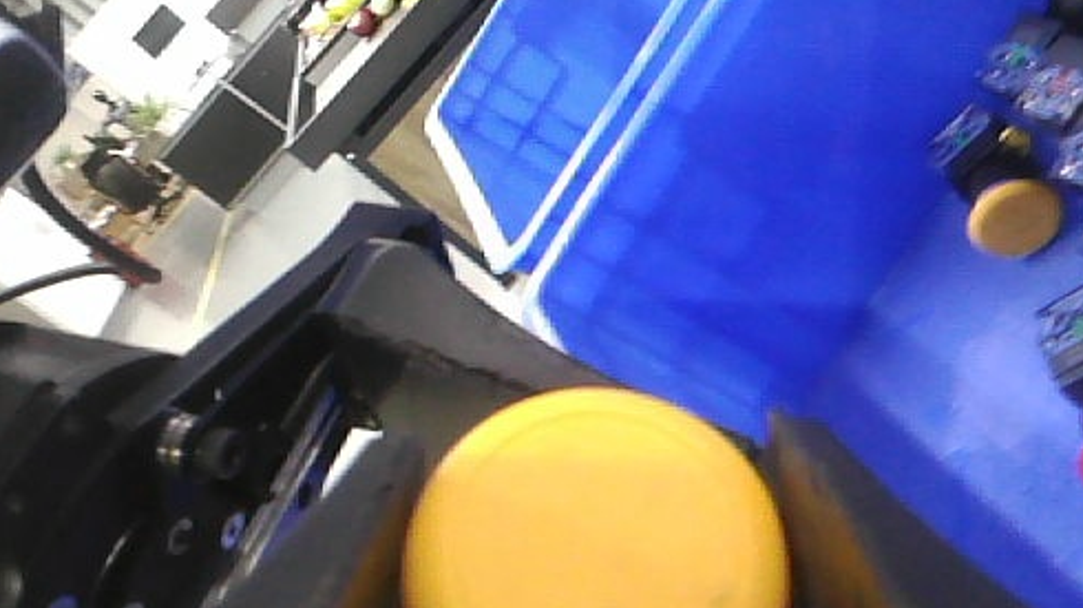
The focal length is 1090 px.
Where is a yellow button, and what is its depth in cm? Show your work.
Pixel: (1015, 215)
Opposite edges: (969, 218), (1062, 218)
Apparent span = 1062 − 969 = 93 px
True span ≈ 3.8 cm
Depth = focal length × true span ÷ apparent span = 1090 × 3.8 ÷ 93 = 44.5 cm
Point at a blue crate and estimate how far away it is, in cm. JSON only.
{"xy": [761, 253], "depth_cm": 53.5}
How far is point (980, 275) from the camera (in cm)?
50.0
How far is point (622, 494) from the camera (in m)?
0.114
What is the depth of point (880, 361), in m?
0.528
